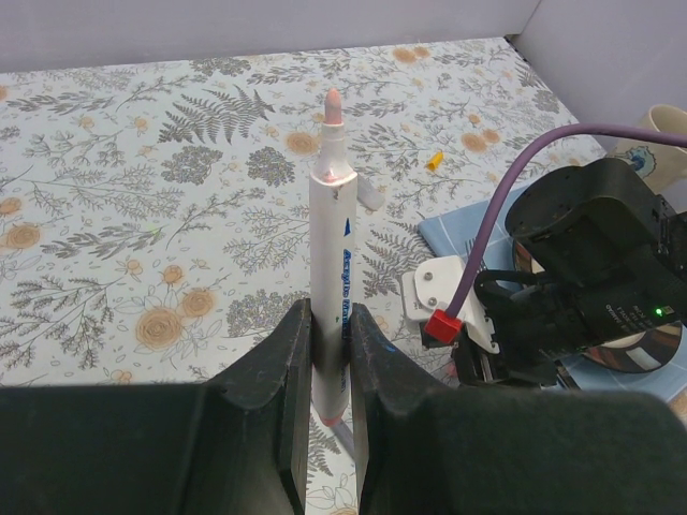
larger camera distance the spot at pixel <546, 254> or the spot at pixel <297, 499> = spot at pixel <546, 254>
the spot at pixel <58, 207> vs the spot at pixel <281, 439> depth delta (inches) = 14.0
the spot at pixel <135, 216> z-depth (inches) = 17.1
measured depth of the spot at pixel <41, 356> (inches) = 13.7
